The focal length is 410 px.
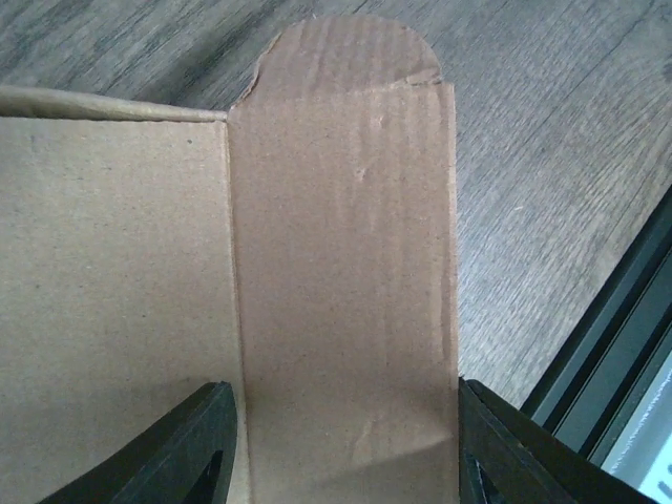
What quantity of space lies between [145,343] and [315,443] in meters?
0.05

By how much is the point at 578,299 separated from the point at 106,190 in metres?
0.21

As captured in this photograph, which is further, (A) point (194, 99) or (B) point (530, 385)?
(B) point (530, 385)

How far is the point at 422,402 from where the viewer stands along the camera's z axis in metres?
0.10

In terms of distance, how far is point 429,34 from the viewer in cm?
16.8

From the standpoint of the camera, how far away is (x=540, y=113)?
189 millimetres

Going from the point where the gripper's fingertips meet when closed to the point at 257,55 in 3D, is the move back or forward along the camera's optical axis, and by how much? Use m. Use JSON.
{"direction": "forward", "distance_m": 0.051}

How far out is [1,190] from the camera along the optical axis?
78 millimetres

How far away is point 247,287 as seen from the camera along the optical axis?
9.2 centimetres

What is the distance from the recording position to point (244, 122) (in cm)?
8.8

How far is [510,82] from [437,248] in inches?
5.22

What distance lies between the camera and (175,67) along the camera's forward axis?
0.450 feet

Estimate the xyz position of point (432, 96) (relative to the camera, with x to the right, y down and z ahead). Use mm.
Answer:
(19, -33, 85)

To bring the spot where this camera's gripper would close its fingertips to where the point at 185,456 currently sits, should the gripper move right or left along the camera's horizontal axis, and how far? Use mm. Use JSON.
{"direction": "left", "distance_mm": 27}

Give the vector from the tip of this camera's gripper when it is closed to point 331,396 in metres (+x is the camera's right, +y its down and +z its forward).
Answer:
(-0.003, 0.000, 0.005)

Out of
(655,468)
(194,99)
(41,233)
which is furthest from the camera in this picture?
(655,468)

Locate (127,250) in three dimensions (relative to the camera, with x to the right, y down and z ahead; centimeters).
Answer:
(-4.4, -0.1, 8.4)

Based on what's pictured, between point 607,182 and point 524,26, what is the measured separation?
0.09m

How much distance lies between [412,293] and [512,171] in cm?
11.6

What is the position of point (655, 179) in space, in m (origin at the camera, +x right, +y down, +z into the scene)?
(0.169, -0.041, 0.217)

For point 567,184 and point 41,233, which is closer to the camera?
point 41,233

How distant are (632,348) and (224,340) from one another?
22.3 cm

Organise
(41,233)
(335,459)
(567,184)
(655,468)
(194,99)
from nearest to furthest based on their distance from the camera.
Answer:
(41,233)
(335,459)
(194,99)
(567,184)
(655,468)

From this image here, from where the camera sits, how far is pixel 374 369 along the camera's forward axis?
100mm

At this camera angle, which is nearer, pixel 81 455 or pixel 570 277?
pixel 81 455

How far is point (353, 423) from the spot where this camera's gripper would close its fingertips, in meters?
0.009

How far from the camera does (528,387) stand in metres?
0.20
